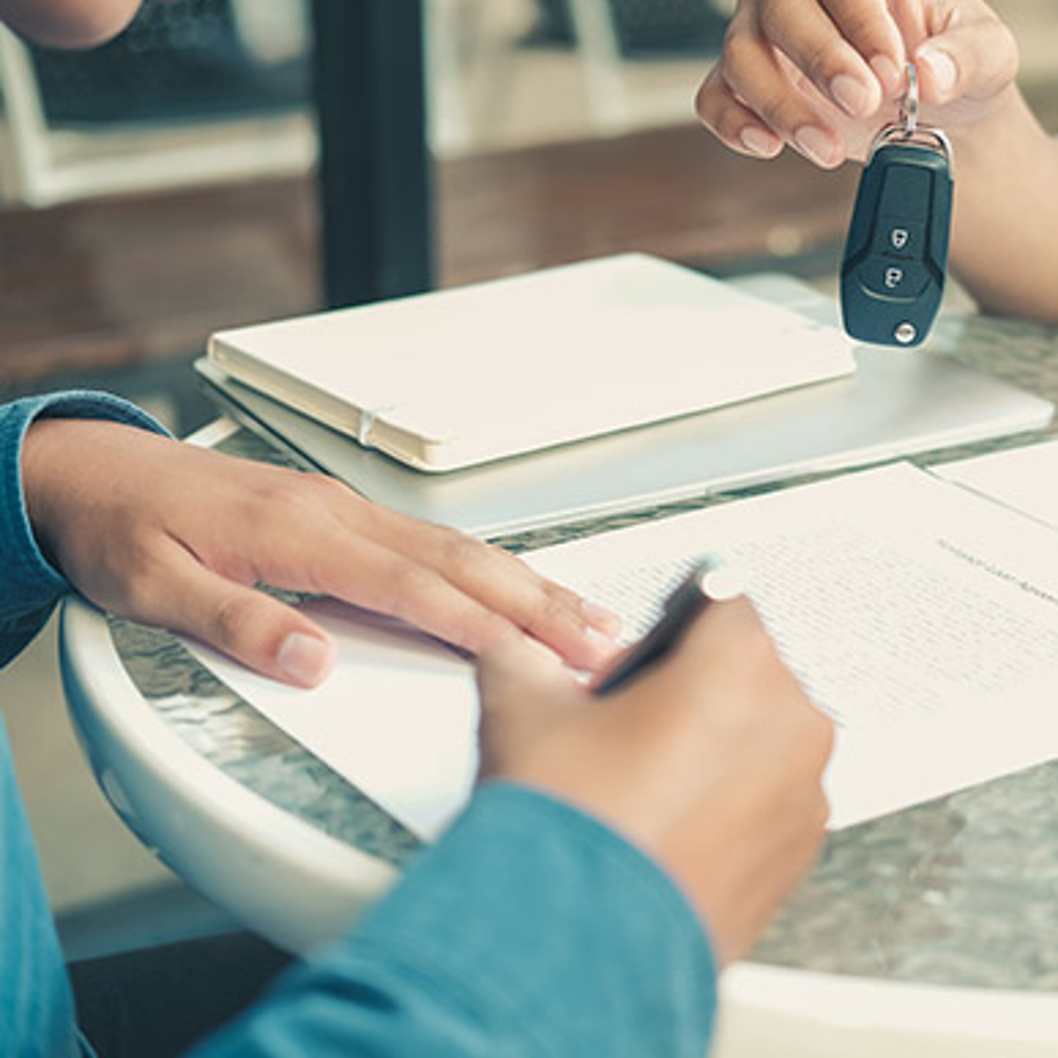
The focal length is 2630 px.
the closed white notebook depth (from camera) (centimeters): 93.5
camera depth of the car key seen at [900, 233] (centimeters): 90.5
the white document paper seen at [873, 638] to the closed white notebook seen at [531, 359] straight line (centimeters): 23.2
farther from camera (the spot at pixel [848, 466] vs the spot at pixel [266, 531]): spot at pixel [848, 466]
the black pen seen at [673, 621] z distance from camera (centimeters): 63.3
